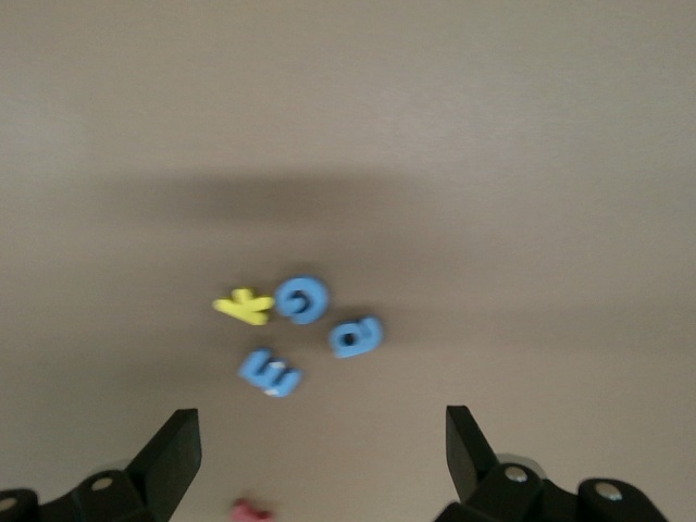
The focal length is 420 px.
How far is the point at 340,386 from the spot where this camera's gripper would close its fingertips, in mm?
143

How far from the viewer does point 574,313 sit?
0.934ft

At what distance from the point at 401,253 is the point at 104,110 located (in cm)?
21.0

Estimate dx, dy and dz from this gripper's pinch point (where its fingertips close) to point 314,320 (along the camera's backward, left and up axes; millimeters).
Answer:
(-128, 14, 20)

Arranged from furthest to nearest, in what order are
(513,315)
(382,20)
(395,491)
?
(395,491) > (513,315) > (382,20)

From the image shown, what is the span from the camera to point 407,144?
26.2cm

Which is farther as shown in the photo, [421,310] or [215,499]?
[215,499]

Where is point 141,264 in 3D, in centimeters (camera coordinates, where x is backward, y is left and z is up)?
(-28.7, 14.3, -0.1)

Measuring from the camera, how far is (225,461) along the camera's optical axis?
12.67 inches

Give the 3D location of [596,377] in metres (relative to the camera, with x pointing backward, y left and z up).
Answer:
(-0.295, -0.174, -0.081)

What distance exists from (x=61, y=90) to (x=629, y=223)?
0.370 m

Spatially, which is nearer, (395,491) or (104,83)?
(104,83)

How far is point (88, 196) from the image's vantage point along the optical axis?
0.277 metres

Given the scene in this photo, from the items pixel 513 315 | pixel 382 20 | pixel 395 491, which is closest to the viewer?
pixel 382 20

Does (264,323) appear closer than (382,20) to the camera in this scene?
No

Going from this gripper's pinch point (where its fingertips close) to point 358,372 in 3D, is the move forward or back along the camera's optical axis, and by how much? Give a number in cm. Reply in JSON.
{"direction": "forward", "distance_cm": 13.6}

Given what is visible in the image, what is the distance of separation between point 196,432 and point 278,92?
0.650 ft

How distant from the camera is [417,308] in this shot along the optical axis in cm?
28.8

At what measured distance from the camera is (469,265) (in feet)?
0.918

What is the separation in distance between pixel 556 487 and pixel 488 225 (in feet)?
0.627

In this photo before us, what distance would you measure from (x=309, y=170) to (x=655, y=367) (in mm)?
274

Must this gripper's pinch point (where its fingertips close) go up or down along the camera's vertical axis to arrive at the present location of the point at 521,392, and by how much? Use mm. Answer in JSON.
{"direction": "down", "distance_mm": 33}

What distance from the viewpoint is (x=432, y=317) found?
0.947ft

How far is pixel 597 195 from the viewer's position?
265 mm

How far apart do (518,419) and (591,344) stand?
0.244 feet

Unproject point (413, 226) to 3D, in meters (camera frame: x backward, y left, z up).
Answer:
(-0.275, -0.041, 0.023)

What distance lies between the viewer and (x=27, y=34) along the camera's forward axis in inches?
10.02
